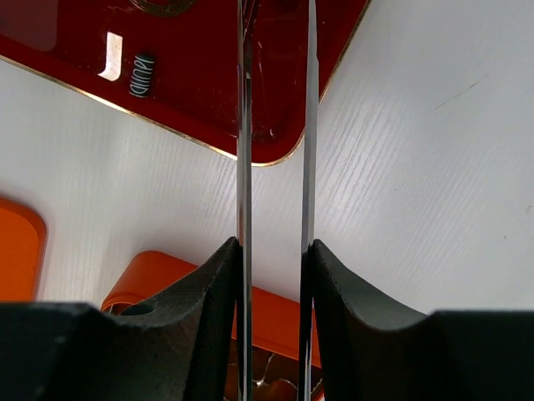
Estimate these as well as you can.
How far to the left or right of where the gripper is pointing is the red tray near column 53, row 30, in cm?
Roughly 13.9 cm left.
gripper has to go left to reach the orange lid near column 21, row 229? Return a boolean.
true
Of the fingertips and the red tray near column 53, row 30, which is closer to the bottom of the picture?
The fingertips are nearer the bottom of the picture than the red tray near column 53, row 30.
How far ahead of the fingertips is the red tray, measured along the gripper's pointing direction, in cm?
Something like 13.4 cm.
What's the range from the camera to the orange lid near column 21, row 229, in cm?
Somewhere near 26.7 cm.
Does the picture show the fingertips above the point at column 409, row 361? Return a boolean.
True.
